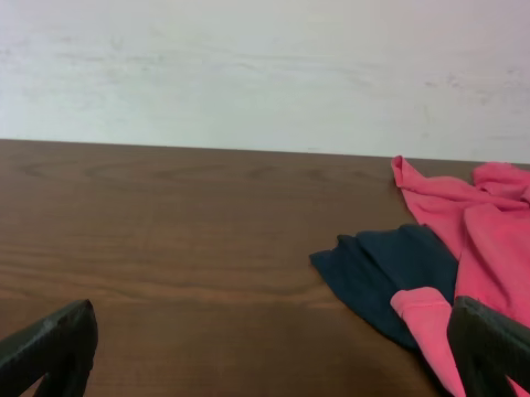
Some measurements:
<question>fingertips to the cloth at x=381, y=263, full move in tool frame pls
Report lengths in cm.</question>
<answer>right by 11.1, down by 13.8 and forward by 22.8</answer>
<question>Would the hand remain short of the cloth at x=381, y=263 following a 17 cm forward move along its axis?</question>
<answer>yep</answer>
